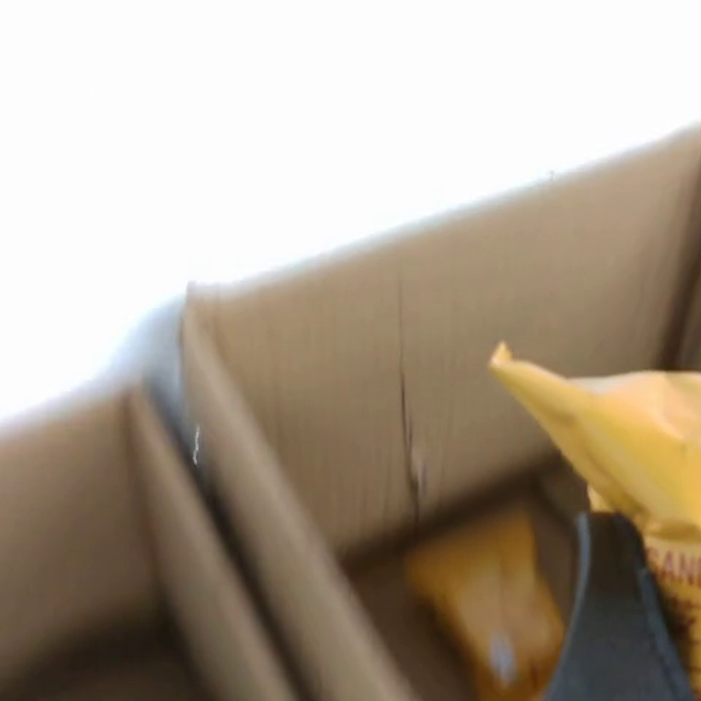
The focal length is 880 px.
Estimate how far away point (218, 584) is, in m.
0.266
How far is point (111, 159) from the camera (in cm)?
26.5
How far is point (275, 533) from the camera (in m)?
0.253
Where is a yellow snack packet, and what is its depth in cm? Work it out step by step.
Position in the image: (478, 576)
Endpoints: (450, 631), (550, 594)
Apparent span = √((550 - 450)² + (631 - 594)²) = 107 px
Real span ≈ 4.9 cm
Depth = focal length × real span / apparent span = 880 × 4.9 / 107 = 40.3 cm
